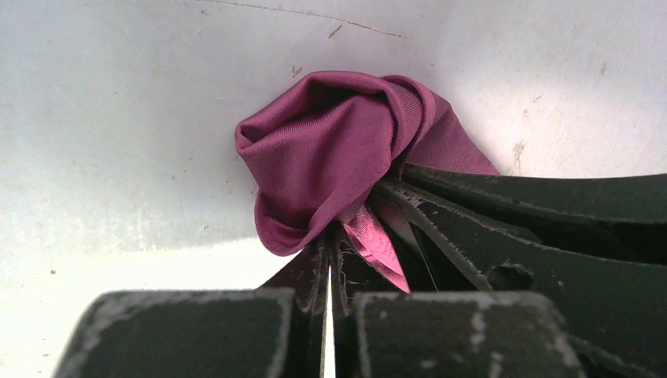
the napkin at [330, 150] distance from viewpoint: 11.4cm.
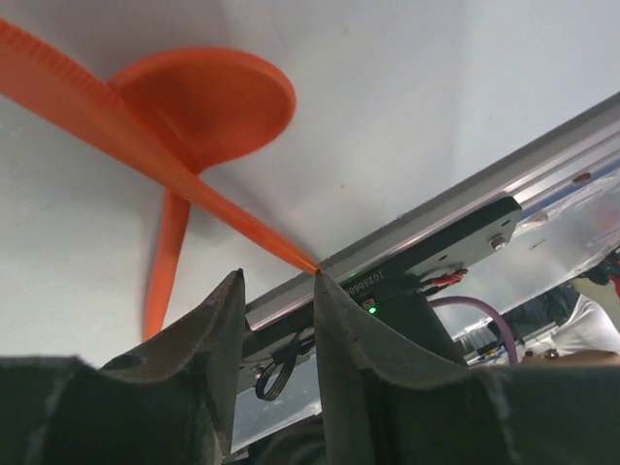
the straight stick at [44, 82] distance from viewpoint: 6.9cm.
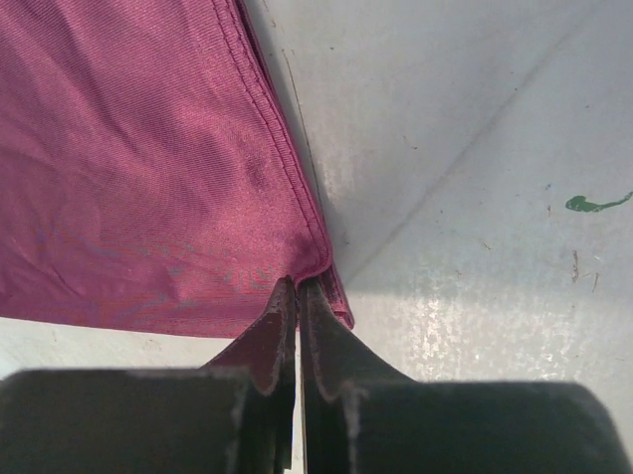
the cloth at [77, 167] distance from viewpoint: 16.9cm.
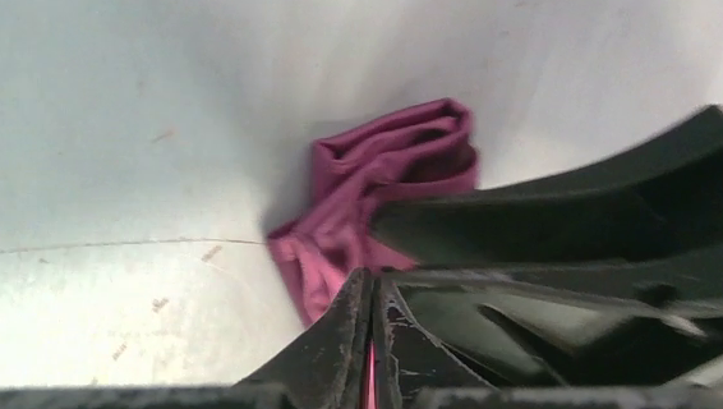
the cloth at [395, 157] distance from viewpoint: 17.7cm.
